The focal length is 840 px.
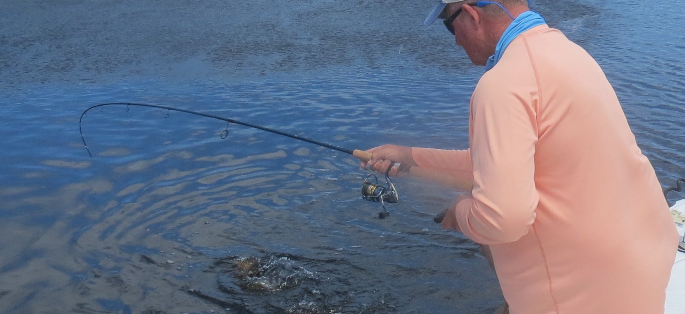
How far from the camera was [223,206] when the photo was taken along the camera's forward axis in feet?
19.3

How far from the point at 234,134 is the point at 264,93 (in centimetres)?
117

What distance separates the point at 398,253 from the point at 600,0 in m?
9.42

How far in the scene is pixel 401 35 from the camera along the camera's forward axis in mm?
11002

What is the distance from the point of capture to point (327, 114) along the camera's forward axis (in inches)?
306

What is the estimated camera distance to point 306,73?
30.0 feet

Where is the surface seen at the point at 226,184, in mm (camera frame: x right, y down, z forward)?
(-854, 210, 6249)

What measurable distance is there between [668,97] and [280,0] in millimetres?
6856

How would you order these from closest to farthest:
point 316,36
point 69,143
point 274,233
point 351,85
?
point 274,233 → point 69,143 → point 351,85 → point 316,36

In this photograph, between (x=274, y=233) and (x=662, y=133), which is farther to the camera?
(x=662, y=133)

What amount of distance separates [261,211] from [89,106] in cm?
273

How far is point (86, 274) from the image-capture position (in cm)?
495

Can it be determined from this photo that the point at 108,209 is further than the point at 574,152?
Yes

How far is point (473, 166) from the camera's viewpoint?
2276mm

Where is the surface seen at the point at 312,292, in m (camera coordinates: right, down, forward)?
(-0.17, 0.77, 4.71)

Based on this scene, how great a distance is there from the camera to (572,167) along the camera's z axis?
2204 millimetres

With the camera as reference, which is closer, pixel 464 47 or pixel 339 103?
pixel 464 47

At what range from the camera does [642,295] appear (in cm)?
229

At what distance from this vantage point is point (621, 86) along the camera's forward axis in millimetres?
8638

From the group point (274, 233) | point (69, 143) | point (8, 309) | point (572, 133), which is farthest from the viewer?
point (69, 143)

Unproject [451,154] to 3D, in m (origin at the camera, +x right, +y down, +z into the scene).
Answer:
(0.39, -0.01, 2.95)

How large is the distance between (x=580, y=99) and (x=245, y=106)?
6002 millimetres

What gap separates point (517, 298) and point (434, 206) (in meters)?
3.51
